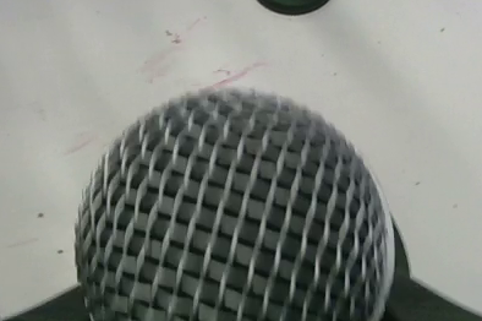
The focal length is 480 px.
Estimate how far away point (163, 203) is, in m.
0.08
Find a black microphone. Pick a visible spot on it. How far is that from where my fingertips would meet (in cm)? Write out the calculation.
Where the fingertips would meet: pixel (255, 235), depth ≈ 14.9 cm
Black microphone: pixel (235, 237), depth ≈ 7.7 cm
Forward = object depth − fingertip depth = 7.7 − 14.9 = -7.2 cm
Right of the fingertips ≈ 0.0 cm
Down from the fingertips ≈ -0.9 cm
Total distance = √(forward² + right² + down²) = √((-7.2)² + 0.0² + (-0.9)²) = 7.3 cm
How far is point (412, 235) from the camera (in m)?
0.49
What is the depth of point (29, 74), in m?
0.57
